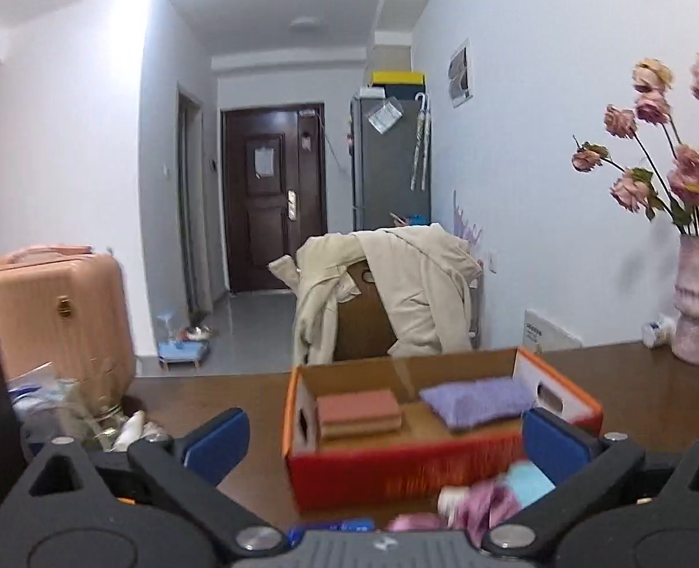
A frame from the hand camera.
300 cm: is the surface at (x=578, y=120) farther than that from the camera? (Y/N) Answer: N
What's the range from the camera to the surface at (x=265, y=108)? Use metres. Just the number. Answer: 4.520
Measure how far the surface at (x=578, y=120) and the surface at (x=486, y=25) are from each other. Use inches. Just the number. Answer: 37.4
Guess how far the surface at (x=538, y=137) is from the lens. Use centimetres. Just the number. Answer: 141.6
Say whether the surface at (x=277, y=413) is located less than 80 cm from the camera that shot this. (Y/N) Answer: Y
